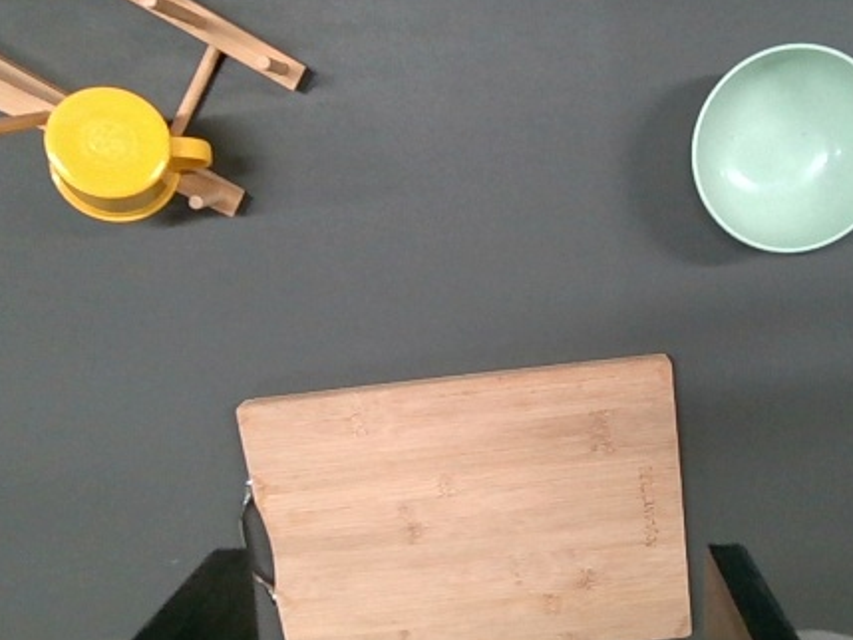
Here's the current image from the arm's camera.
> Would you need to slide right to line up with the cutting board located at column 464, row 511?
no
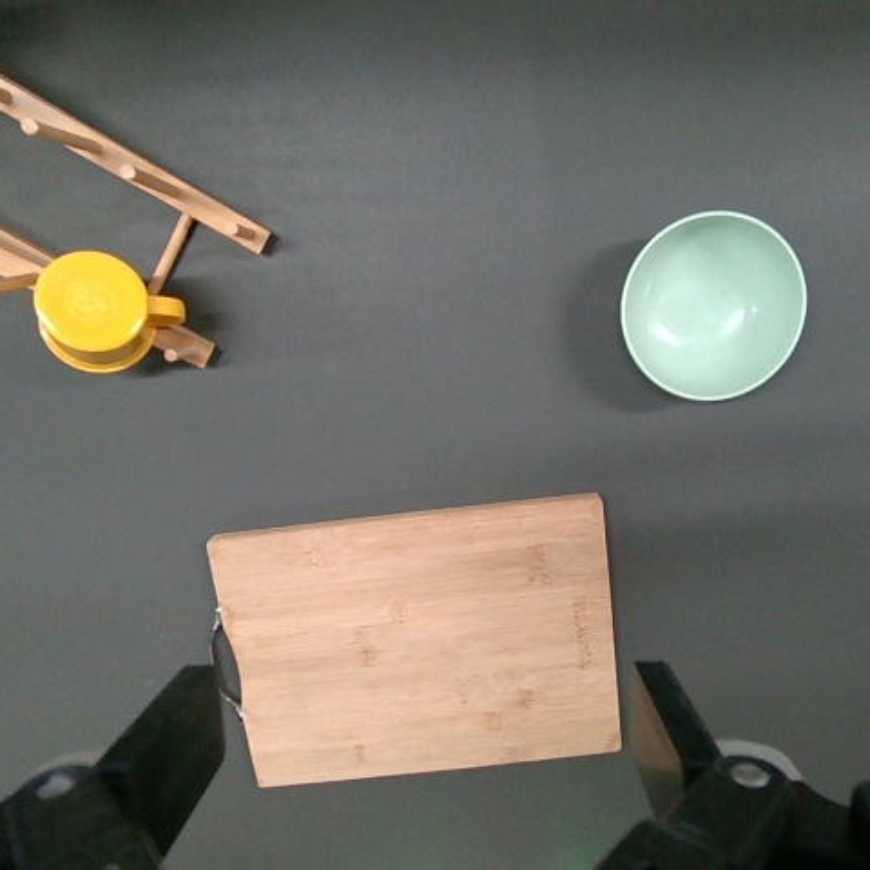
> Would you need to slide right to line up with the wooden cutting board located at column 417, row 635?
no
